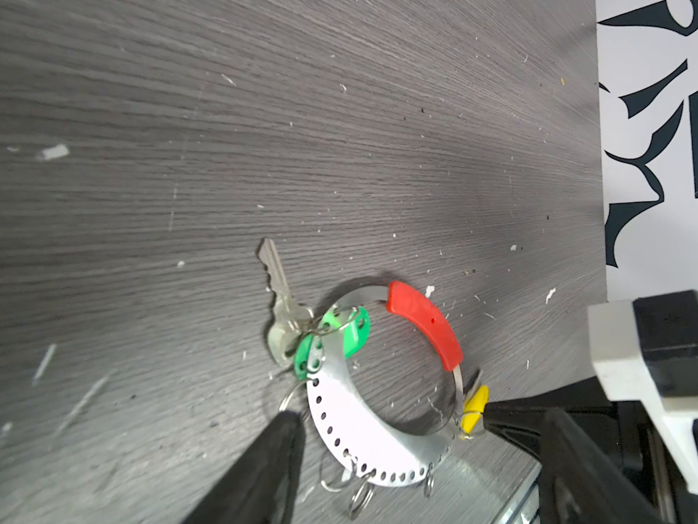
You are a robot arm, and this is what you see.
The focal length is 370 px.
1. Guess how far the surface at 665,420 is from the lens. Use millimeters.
143 mm
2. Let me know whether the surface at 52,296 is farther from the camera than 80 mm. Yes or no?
yes
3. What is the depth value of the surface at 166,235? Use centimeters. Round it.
15 cm
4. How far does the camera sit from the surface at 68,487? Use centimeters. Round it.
14 cm
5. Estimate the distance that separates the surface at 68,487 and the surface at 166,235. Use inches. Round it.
3 in
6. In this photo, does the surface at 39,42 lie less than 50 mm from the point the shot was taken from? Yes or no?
no
